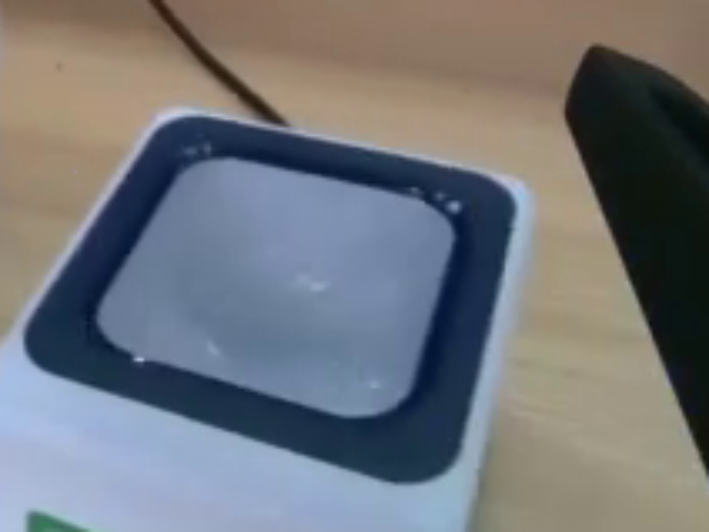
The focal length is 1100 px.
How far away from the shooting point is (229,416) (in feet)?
0.725

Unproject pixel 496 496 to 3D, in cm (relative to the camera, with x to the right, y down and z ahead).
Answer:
(3.2, 5.7, 30.1)

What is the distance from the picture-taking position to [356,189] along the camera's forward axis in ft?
0.901

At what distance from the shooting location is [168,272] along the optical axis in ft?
0.818

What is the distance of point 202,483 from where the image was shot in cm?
21.5

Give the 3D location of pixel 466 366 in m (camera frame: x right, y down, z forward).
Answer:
(0.020, 0.019, 0.236)

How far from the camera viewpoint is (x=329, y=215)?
26.9cm

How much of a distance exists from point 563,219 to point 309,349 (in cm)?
18.6

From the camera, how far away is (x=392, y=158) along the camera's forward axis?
28.2 cm

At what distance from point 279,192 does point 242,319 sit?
42 mm

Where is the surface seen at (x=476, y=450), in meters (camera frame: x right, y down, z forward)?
(0.021, 0.034, 0.223)

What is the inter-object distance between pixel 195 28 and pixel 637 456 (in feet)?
0.894

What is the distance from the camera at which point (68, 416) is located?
21.9 centimetres

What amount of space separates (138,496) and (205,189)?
82mm

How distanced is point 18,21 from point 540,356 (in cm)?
28.2

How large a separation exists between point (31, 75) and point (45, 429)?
26.3 centimetres

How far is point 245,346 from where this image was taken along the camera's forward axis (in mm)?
237

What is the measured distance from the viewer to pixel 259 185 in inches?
10.74
